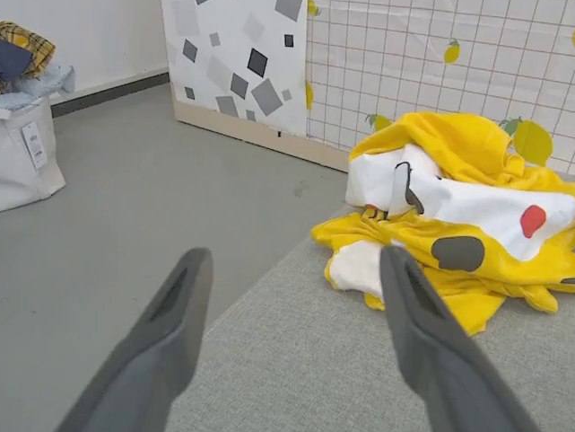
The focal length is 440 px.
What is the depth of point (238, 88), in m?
1.37
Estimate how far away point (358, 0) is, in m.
1.02
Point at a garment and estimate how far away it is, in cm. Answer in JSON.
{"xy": [482, 213], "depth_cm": 28.7}
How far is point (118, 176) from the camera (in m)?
1.33
